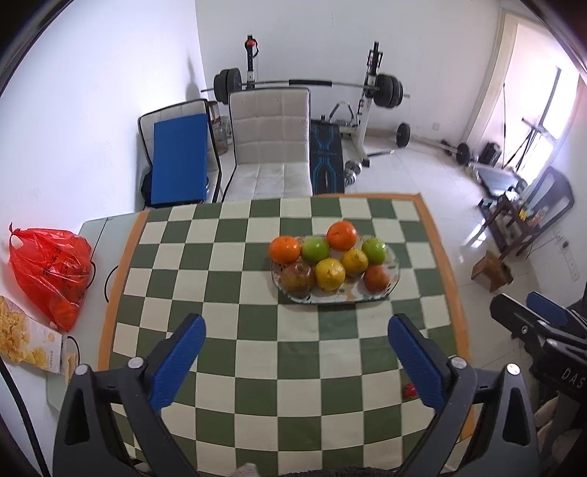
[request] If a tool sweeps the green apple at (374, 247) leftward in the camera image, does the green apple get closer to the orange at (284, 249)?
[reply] Yes
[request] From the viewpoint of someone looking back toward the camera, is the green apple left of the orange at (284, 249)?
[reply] Yes
